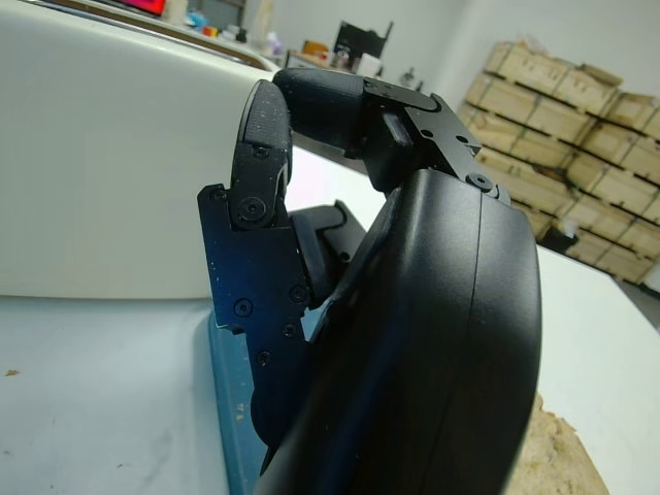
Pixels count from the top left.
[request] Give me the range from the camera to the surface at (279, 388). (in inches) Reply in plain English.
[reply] Depth: 2.6 inches.
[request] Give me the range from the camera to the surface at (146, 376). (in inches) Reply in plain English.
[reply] Depth: 7.1 inches.
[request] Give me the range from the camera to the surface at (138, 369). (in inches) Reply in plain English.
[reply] Depth: 7.1 inches.
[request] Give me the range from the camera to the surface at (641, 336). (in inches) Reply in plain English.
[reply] Depth: 17.1 inches.
